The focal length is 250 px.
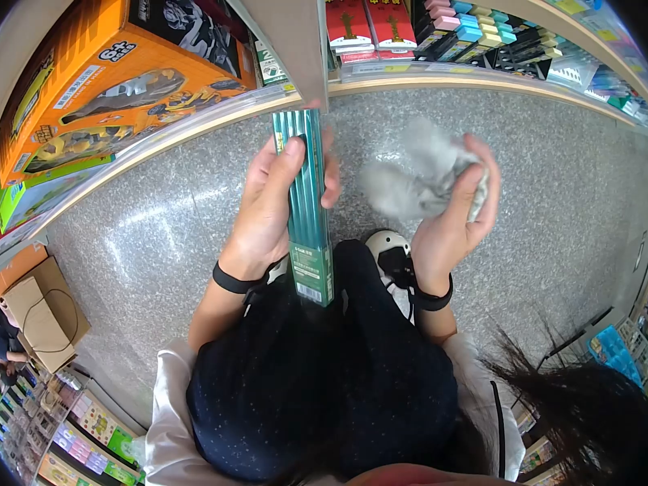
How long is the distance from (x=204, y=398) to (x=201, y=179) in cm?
44.1

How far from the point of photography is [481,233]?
177 millimetres

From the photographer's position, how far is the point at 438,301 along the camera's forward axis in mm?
244

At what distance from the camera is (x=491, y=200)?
0.164 meters

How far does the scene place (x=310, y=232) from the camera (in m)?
0.202

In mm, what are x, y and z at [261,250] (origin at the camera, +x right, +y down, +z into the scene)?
(-54, 7, 210)

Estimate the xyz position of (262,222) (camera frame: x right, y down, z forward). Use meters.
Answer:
(-0.048, -0.016, 0.189)

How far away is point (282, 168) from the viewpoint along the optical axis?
16.2 cm

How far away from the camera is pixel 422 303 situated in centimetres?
25.3

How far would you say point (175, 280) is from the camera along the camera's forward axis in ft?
1.883

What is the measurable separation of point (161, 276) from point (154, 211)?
7.39 inches

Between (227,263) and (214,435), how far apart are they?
0.516ft

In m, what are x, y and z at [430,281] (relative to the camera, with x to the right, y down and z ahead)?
(0.102, 0.036, 0.220)

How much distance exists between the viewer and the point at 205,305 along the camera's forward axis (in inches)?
10.19

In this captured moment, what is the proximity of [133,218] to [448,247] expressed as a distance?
67.6cm

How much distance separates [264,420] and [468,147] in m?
0.245

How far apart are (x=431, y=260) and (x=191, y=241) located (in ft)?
1.709

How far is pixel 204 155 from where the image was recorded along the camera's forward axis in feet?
1.464
